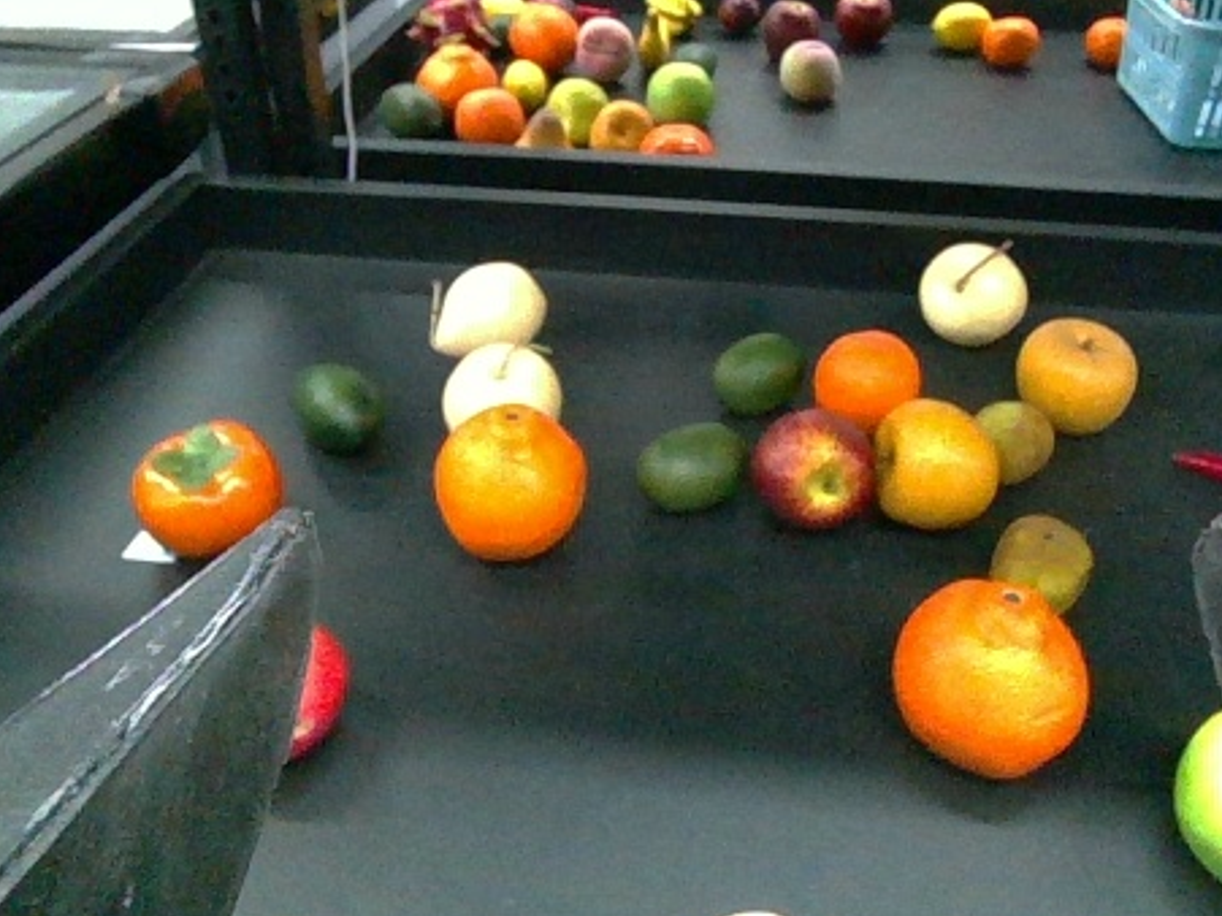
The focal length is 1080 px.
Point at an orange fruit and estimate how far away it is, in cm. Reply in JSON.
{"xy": [990, 673], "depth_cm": 53.1}
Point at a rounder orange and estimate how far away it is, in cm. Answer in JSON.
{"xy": [868, 369], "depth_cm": 77.4}
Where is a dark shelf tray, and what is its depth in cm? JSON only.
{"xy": [621, 741], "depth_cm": 57.9}
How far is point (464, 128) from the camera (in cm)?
124.3
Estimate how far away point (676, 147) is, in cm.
115.2
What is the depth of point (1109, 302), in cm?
96.3
